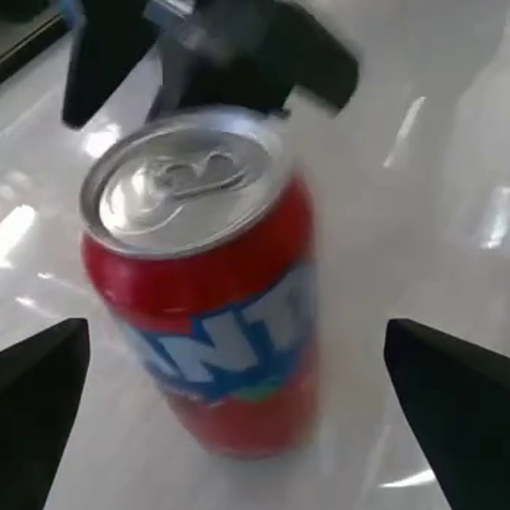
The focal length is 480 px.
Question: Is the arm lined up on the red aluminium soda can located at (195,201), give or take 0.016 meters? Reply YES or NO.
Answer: NO.

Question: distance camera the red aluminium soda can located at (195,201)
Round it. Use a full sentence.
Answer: The camera sees the red aluminium soda can located at (195,201) at a depth of 0.11 meters.

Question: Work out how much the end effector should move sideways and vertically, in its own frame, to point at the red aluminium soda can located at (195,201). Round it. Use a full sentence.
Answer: The gripper should go 0.01 meters to the left and 0.03 meters up.

